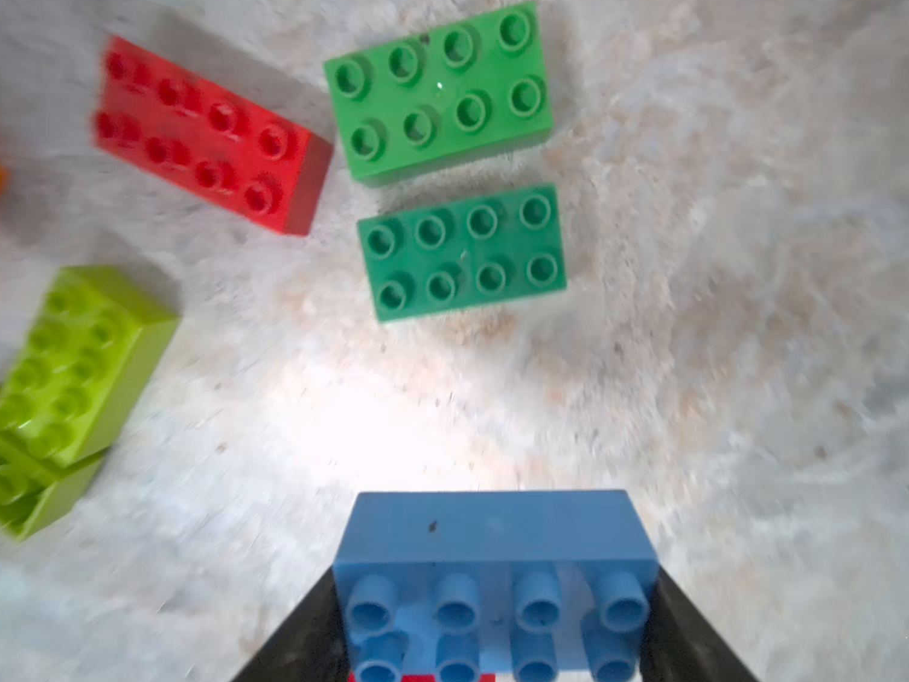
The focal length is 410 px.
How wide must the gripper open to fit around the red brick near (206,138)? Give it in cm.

It's about 3.6 centimeters across.

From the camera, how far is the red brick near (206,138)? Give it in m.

0.139 meters or so.

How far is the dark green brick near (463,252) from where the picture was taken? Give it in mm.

Somewhere near 140 millimeters.

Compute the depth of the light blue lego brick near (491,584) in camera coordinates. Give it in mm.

Estimated at 78 millimeters.

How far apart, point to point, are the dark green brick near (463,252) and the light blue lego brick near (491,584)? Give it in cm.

About 9.5 centimeters apart.

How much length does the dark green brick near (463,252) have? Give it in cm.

Approximately 6.8 centimeters.

